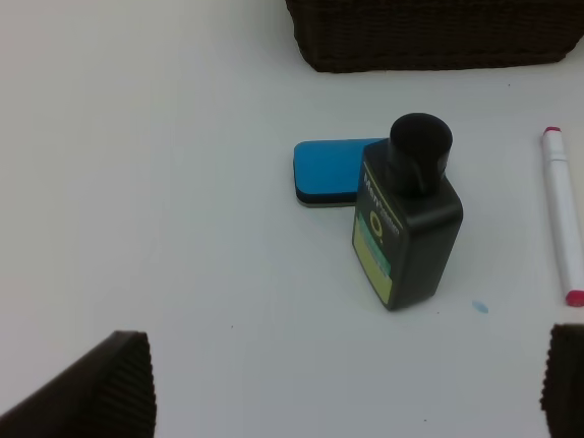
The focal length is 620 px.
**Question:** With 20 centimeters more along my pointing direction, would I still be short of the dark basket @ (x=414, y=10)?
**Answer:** Yes

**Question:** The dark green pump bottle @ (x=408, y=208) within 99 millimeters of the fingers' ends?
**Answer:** No

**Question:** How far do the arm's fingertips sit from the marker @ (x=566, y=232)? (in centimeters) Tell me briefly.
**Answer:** The straight-line distance between the gripper tips and the marker @ (x=566, y=232) is 34.3 centimeters.

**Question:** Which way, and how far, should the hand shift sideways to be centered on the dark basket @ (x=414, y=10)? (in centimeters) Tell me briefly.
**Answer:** The off-center distance of the dark basket @ (x=414, y=10) from the gripper centerline is 6.1 centimeters right.

